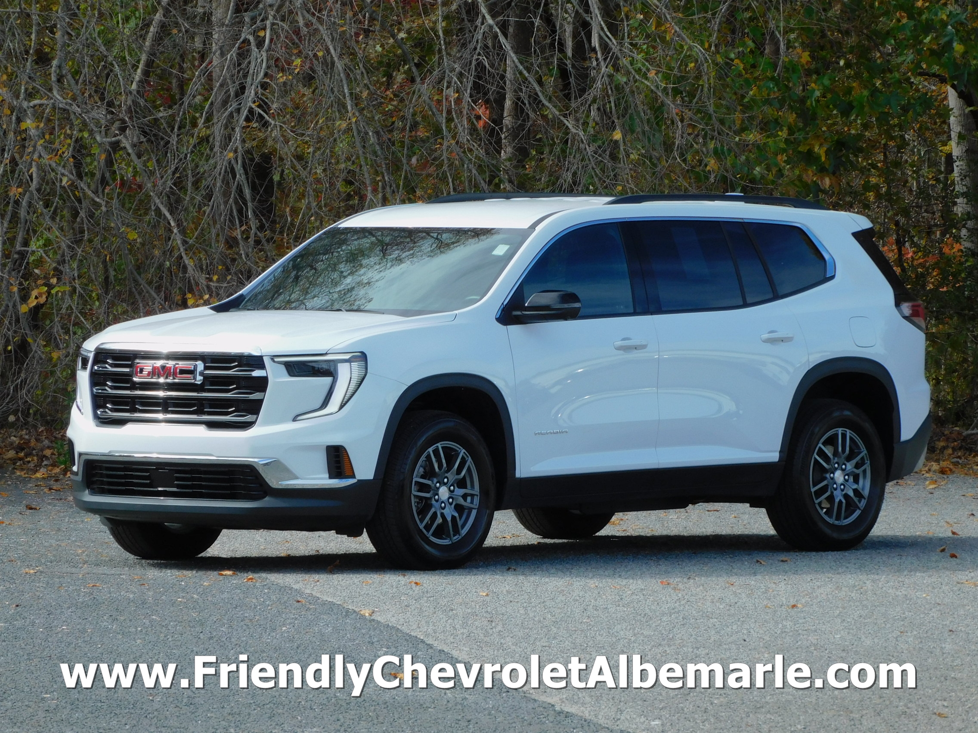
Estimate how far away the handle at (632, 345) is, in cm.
4189.7
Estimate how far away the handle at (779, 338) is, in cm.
4270.9
